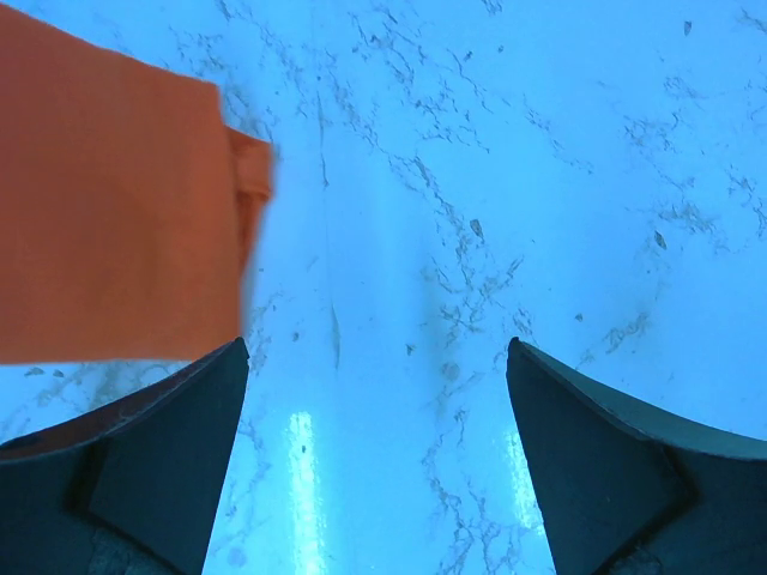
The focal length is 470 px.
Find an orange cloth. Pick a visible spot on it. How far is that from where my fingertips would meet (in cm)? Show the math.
Where the fingertips would meet: pixel (375, 353), depth ≈ 14.9 cm
Orange cloth: pixel (134, 198), depth ≈ 27.4 cm
Forward = object depth - fingertip depth = 27.4 - 14.9 = 12.5 cm
Right of the fingertips ≈ -14.3 cm
Down from the fingertips ≈ -7.4 cm
Distance = sqrt(forward^2 + right^2 + down^2) = sqrt(12.5^2 + (-14.3)^2 + (-7.4)^2) = 20.4 cm
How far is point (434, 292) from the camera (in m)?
0.34
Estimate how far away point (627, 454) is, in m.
0.08
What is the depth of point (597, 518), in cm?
8.9
